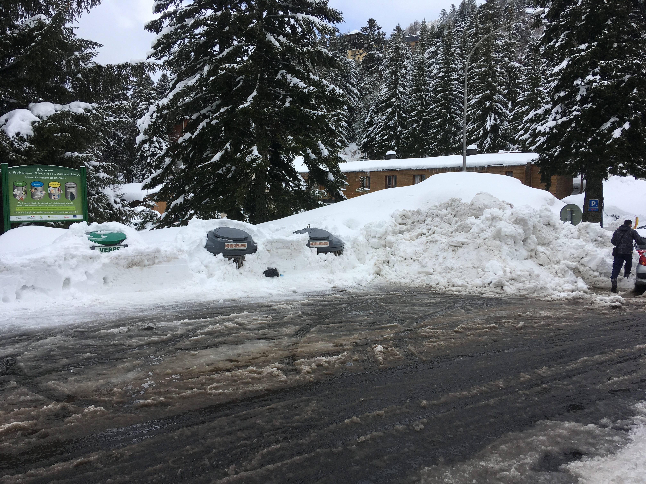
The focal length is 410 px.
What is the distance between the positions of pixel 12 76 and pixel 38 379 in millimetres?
12342

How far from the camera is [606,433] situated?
3.32 metres

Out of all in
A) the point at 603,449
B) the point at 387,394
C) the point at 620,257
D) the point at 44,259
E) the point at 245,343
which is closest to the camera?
the point at 603,449

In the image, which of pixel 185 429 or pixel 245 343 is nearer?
pixel 185 429

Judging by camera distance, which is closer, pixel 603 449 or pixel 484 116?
pixel 603 449

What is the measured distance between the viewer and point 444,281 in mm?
9500

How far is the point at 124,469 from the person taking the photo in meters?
2.81

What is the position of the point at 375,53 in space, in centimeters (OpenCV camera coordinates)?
(839, -3018, 6556)

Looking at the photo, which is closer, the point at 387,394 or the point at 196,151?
the point at 387,394

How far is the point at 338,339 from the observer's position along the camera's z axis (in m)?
5.56

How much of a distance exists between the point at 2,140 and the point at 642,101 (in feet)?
80.8

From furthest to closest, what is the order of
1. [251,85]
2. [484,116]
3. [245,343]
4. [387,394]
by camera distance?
[484,116], [251,85], [245,343], [387,394]

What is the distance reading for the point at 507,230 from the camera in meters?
10.0

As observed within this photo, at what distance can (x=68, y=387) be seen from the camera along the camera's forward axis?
13.4 ft

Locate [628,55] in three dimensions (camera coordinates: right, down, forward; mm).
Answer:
(14302, -8707, 19172)

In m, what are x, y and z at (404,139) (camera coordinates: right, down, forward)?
(9.77, -12.28, 49.06)

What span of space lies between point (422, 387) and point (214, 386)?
2.07 meters

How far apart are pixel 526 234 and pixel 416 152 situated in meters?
40.6

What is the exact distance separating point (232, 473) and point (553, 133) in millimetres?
23758

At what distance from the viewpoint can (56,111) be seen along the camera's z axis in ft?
40.3

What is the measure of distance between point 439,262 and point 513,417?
22.8ft

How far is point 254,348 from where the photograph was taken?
514 cm

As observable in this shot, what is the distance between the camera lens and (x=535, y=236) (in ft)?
34.7
